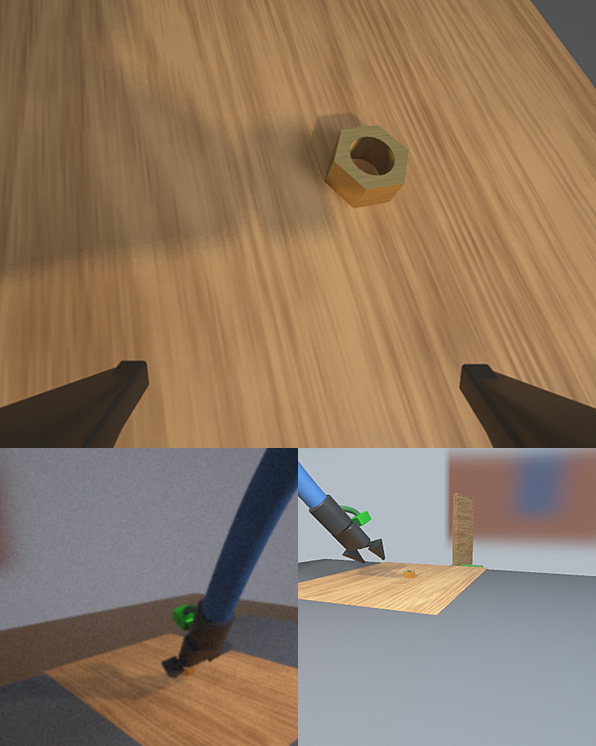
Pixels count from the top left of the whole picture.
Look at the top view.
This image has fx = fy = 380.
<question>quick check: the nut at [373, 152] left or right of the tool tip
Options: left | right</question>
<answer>right</answer>
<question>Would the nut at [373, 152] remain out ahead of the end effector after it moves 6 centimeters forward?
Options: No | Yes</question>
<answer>Yes</answer>
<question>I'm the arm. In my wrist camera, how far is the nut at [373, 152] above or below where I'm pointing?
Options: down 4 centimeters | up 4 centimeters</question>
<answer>up 4 centimeters</answer>
